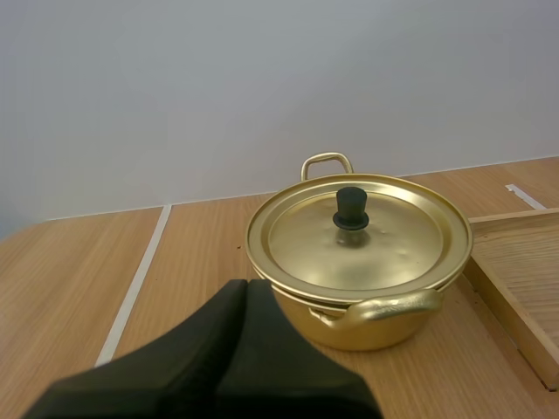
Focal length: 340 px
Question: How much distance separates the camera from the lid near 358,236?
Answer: 9.9 inches

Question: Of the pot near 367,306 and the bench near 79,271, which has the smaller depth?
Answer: the pot

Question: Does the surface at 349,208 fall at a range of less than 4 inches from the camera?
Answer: no

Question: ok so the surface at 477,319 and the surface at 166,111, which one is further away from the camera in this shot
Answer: the surface at 166,111

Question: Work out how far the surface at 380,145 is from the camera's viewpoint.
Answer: 17.9 inches

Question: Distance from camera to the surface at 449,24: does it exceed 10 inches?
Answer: yes

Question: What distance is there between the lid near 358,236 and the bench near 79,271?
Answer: 12.2 inches

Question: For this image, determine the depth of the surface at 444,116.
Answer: 17.3 inches

